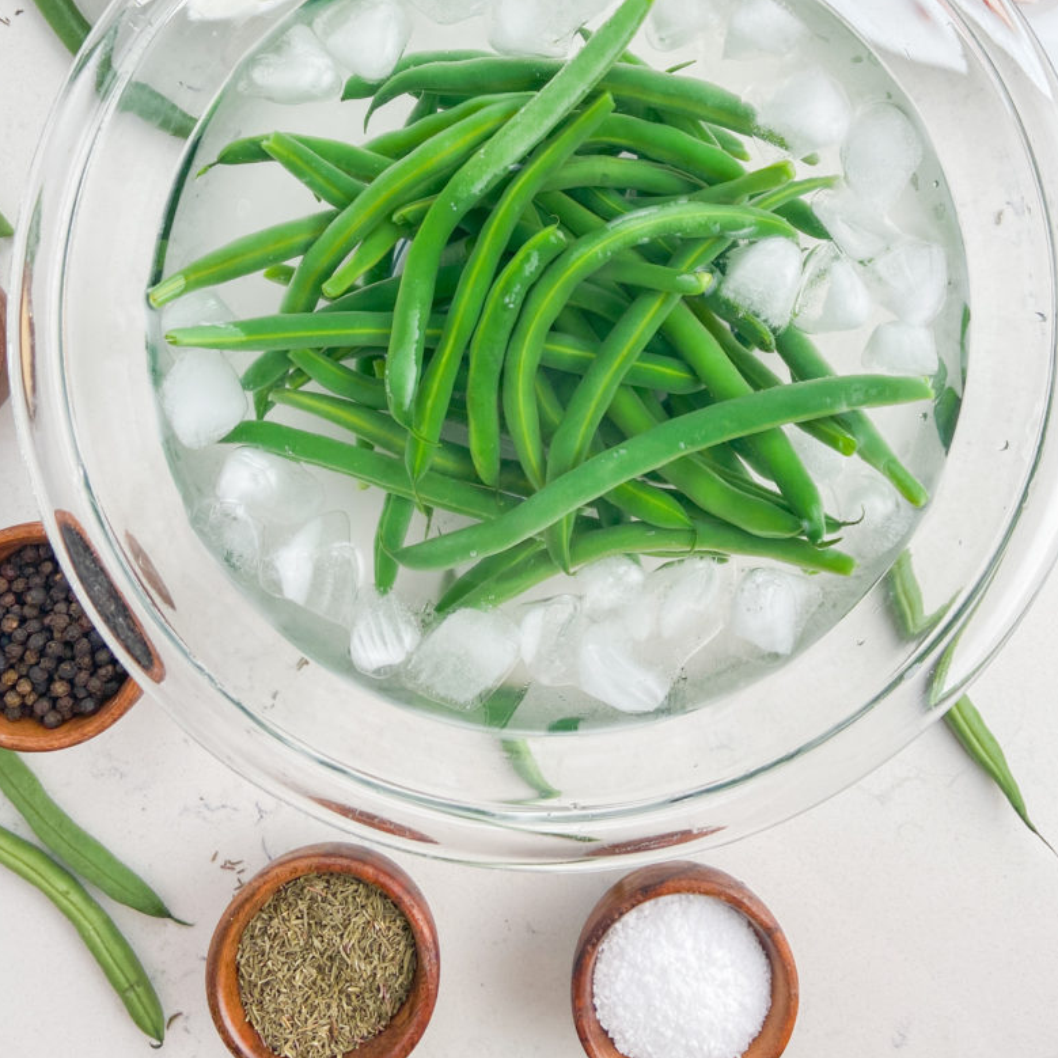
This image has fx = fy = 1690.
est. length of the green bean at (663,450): 117 mm.
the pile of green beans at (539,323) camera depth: 367 mm.
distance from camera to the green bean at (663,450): 364 mm.
